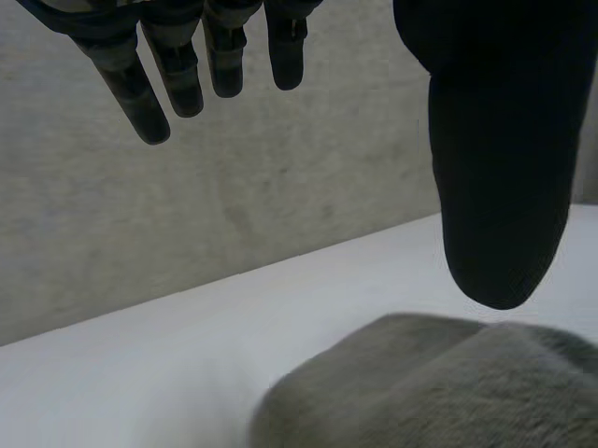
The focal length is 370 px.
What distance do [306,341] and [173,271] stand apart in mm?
315

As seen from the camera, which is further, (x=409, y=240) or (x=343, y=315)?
(x=409, y=240)

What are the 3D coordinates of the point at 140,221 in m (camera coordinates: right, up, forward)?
(-0.263, 0.009, 0.604)

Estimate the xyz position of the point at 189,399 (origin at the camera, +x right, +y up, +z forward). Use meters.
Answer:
(-0.108, -0.169, 0.357)

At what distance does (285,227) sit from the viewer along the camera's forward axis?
70.8cm

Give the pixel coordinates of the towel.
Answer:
(439, 387)

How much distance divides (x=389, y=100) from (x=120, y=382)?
2.253ft

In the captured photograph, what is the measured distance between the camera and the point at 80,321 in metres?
0.586

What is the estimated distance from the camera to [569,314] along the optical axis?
0.379 m

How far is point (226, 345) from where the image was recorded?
0.442m

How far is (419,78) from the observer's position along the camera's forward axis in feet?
2.588

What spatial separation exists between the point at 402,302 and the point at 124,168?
0.468 metres

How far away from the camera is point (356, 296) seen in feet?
1.658

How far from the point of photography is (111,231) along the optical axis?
588 mm

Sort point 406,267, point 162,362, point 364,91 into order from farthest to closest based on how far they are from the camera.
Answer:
1. point 364,91
2. point 406,267
3. point 162,362

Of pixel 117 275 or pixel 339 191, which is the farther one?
pixel 339 191

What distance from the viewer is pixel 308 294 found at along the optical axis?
540 millimetres

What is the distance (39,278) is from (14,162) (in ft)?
0.576
